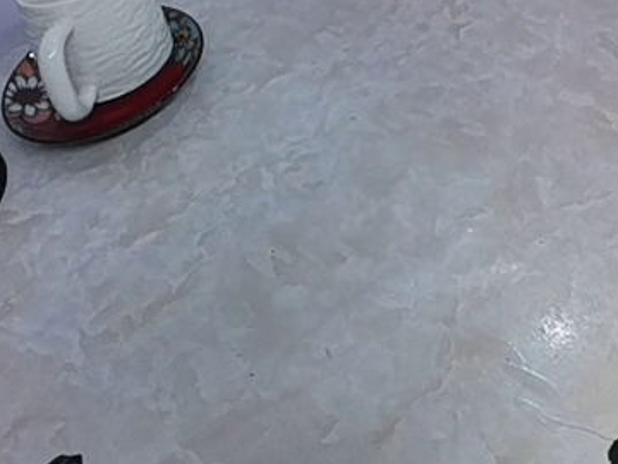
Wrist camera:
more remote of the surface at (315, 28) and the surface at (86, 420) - the surface at (315, 28)
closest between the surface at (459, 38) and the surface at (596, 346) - the surface at (596, 346)
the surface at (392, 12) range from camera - 443 millimeters
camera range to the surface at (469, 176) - 336 millimeters
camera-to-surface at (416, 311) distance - 288 millimeters
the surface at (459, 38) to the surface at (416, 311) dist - 227 millimeters
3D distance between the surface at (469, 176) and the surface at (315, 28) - 183 millimeters
